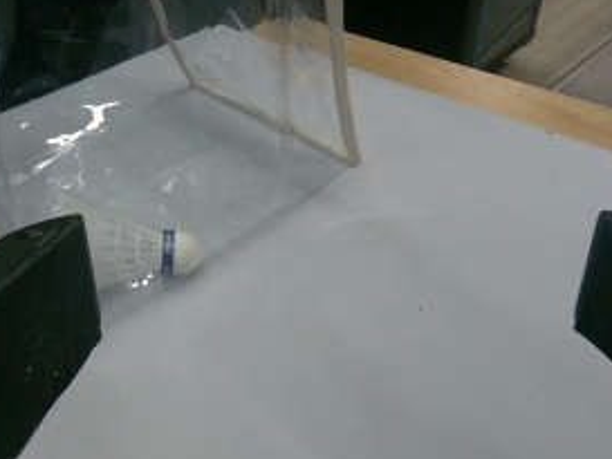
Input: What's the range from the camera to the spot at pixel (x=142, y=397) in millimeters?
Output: ~234 millimeters
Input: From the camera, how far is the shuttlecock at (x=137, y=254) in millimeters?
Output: ~282 millimeters
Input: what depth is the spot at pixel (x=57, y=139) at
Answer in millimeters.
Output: ~411 millimeters
